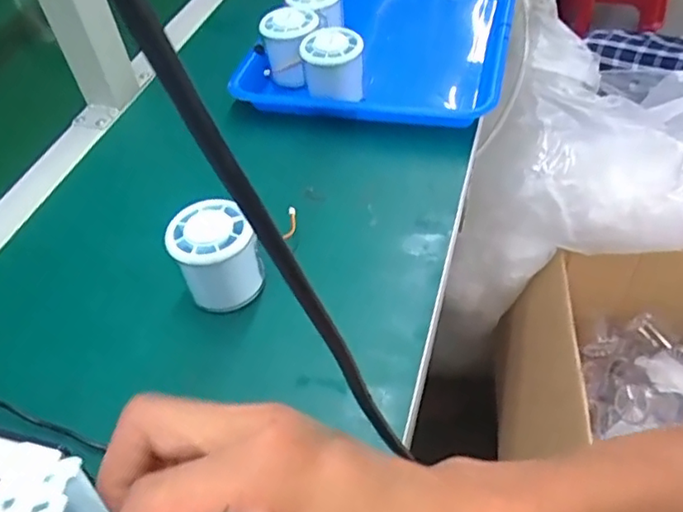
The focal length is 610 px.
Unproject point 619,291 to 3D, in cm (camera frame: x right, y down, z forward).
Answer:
(39.9, 5.0, 86.9)

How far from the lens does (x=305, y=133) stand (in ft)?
1.770

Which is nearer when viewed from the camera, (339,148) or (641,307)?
(339,148)

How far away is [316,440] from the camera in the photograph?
22.4 cm

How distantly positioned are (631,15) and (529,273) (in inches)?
67.83

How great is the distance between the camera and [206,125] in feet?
0.504

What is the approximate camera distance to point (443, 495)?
234 millimetres

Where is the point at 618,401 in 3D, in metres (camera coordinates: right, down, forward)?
(0.379, 0.199, 0.828)

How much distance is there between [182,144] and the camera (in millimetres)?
544

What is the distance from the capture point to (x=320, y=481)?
20.8cm

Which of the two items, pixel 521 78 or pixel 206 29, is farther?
pixel 521 78

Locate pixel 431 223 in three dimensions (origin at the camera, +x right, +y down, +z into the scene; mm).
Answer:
(68, -25, 460)

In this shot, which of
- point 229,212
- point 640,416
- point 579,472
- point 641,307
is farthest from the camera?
point 641,307

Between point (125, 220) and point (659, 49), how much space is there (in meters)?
0.781

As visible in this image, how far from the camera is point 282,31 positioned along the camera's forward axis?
0.568 meters

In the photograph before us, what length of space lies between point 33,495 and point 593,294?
0.819 metres

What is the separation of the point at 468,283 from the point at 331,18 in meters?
0.407

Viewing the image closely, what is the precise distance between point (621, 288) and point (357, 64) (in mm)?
548

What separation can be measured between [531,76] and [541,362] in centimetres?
40.3

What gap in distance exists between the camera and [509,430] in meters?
0.905

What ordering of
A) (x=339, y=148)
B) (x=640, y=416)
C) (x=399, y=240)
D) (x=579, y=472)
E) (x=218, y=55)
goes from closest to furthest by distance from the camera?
(x=579, y=472), (x=399, y=240), (x=339, y=148), (x=218, y=55), (x=640, y=416)

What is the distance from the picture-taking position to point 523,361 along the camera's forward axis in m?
0.897

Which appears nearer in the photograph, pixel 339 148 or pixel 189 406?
pixel 189 406
